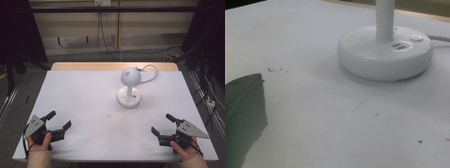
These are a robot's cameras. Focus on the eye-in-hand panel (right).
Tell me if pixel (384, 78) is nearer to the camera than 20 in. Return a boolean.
true
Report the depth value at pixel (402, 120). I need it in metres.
0.205 m
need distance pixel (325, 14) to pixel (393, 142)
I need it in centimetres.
38.4 cm
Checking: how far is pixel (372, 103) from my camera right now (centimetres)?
22.9 cm
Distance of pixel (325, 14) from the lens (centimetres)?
50.8 cm
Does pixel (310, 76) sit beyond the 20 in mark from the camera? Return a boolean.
false
